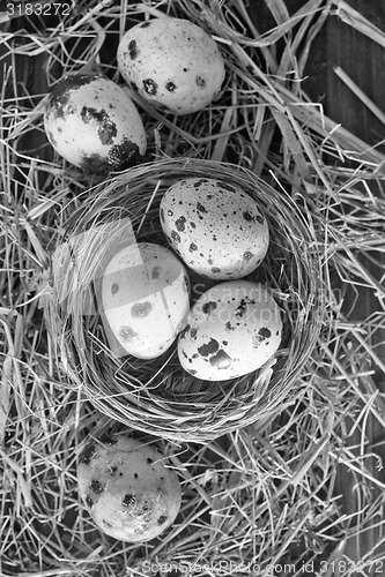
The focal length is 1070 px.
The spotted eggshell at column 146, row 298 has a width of 2.4 cm.
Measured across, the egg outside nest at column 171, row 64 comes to 2.6 cm.
